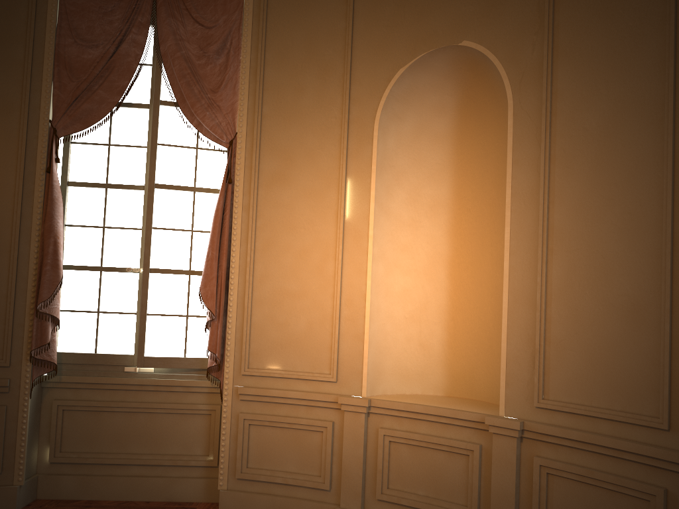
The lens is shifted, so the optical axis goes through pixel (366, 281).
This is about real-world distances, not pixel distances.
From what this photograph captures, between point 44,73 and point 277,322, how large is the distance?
240 cm

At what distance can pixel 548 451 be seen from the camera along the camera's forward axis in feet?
10.3

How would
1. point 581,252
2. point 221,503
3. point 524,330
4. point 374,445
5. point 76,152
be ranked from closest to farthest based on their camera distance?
point 581,252, point 524,330, point 374,445, point 221,503, point 76,152

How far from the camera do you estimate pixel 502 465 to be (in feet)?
10.7

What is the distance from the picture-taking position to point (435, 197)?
4129 millimetres

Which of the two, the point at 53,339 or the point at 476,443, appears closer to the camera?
the point at 476,443

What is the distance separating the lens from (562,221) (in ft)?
10.4

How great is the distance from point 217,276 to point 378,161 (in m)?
1.38

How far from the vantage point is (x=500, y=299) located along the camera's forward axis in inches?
148

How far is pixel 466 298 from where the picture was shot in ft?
13.2

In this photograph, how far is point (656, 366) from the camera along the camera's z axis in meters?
2.72

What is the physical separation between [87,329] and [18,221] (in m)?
0.89

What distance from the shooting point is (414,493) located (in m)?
3.63

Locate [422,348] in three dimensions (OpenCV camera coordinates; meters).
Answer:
(0.39, 0.46, 4.08)

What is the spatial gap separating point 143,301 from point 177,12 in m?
2.13

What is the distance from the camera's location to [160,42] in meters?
4.28

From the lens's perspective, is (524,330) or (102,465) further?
(102,465)

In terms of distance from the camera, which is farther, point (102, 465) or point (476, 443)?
point (102, 465)

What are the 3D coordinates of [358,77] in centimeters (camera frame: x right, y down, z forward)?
(-6, -139, 400)

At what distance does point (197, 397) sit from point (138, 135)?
201 cm

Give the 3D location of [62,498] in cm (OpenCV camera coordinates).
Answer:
(-219, 156, 423)

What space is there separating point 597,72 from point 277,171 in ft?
7.05

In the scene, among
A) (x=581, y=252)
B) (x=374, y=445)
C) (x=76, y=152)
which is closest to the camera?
(x=581, y=252)
